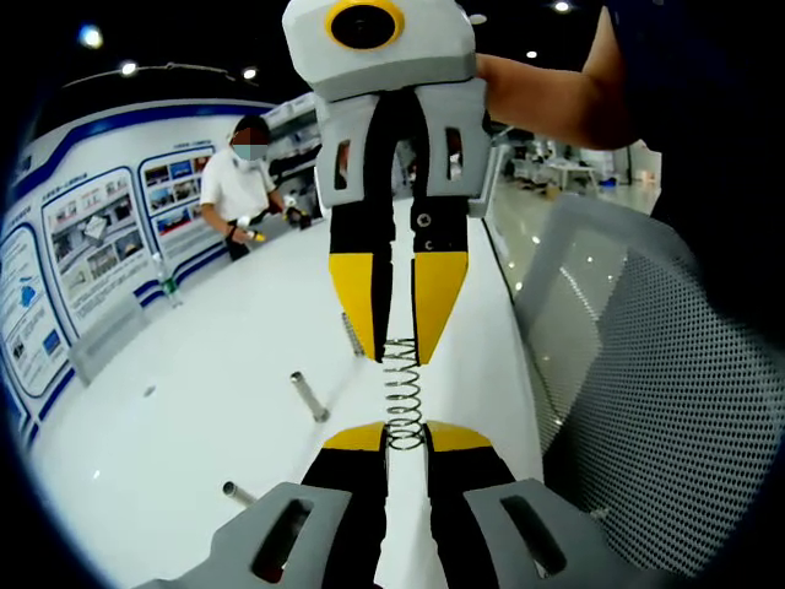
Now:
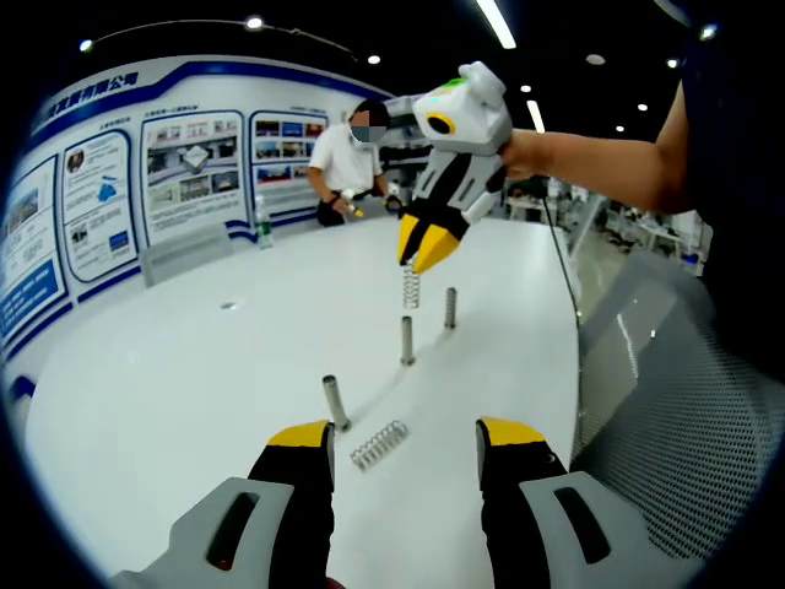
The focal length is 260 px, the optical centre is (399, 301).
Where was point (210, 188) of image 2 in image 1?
[116, 256]
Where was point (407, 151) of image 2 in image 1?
[298, 157]
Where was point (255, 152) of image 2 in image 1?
[150, 204]
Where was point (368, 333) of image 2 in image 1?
[276, 388]
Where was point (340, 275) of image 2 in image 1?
[244, 319]
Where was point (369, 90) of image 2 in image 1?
[248, 106]
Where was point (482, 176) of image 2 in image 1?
moved
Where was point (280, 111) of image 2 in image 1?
[165, 153]
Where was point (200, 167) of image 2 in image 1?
[102, 237]
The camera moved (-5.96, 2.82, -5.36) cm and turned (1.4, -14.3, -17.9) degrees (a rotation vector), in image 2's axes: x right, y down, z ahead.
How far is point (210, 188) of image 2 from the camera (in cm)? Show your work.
In image 1: (116, 256)
Lens distortion: too large to triangulate
Estimated depth ≈ 154.8 cm
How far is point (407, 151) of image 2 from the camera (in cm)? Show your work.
In image 1: (298, 157)
Lens distortion: too large to triangulate
Estimated depth ≈ 230.6 cm
